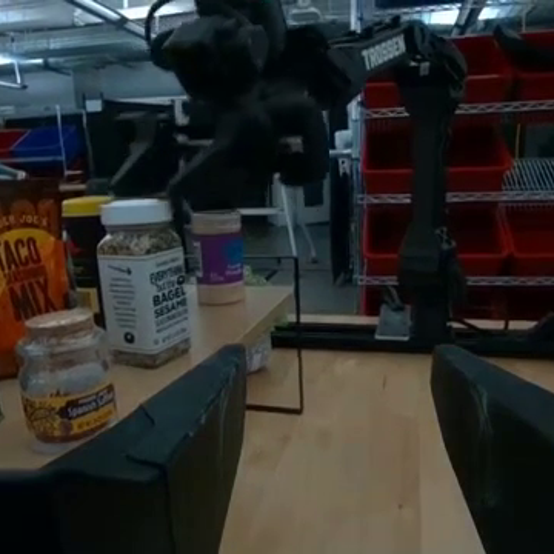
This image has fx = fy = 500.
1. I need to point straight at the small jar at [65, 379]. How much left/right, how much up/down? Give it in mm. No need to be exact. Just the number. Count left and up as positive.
111, -58
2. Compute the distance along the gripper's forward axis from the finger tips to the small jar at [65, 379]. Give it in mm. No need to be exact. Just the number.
92
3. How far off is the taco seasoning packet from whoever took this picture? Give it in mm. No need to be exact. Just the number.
280
